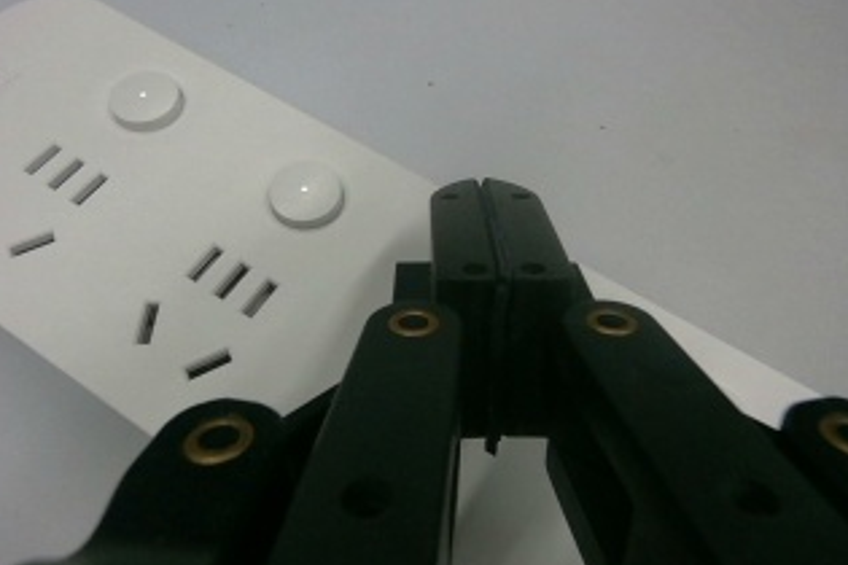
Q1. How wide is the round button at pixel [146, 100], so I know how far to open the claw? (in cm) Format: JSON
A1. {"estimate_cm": 1.5}

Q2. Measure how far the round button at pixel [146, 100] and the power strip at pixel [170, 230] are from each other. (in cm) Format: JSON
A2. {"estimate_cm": 3.1}

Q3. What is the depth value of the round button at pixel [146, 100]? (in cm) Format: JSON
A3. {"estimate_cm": 12.1}

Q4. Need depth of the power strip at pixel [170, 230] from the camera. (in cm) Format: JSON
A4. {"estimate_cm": 10.9}

